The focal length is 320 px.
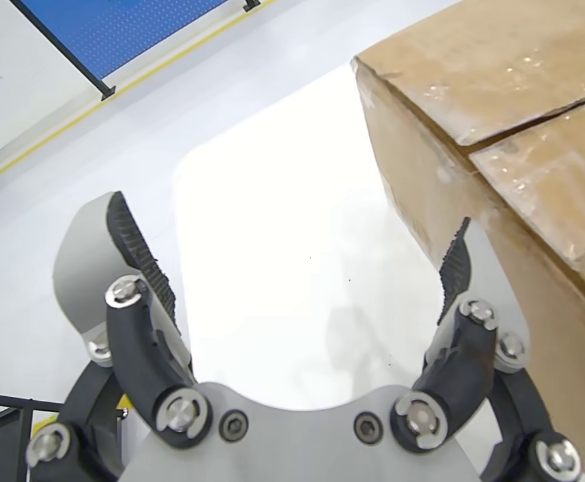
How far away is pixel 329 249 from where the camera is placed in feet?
1.051

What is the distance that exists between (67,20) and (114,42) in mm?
332

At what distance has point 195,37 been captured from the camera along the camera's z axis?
2450 millimetres

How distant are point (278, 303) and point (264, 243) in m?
0.071

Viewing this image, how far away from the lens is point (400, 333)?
0.262 m

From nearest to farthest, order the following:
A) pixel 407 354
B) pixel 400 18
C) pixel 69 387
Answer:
pixel 407 354 → pixel 69 387 → pixel 400 18

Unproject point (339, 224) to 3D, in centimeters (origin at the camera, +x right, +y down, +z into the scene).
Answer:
(4.8, -1.7, 32.9)

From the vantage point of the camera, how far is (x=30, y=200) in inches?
83.90

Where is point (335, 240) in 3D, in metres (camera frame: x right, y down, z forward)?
(0.043, -0.001, 0.322)

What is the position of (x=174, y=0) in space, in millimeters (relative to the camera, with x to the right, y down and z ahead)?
(-905, -1820, 2195)

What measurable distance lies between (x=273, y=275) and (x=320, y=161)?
0.491 ft

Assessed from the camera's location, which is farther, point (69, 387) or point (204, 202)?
point (69, 387)

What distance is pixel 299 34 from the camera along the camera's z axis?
1870mm

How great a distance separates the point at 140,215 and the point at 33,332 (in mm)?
717

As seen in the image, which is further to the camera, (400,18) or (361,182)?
(400,18)

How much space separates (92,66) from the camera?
7.789 ft

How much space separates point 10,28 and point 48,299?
202.3cm

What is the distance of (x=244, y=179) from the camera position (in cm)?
41.4

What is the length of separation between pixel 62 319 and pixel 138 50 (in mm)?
2120

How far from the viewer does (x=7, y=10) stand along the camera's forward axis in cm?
191.4

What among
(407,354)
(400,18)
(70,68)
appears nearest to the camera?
(407,354)

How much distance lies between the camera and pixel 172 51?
2.479m

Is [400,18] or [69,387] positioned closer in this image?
[69,387]
